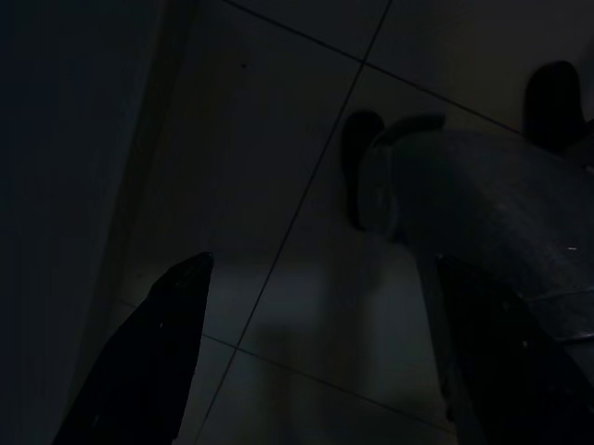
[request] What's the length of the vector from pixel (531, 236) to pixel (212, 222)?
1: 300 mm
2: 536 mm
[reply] 2
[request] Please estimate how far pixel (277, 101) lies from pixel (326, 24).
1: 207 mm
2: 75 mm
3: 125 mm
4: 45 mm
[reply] 3
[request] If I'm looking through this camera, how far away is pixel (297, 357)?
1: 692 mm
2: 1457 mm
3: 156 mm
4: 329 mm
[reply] 1
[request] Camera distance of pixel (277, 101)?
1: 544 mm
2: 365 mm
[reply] 1
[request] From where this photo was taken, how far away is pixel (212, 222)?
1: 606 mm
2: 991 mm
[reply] 1
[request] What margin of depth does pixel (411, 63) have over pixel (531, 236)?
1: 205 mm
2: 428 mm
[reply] 2
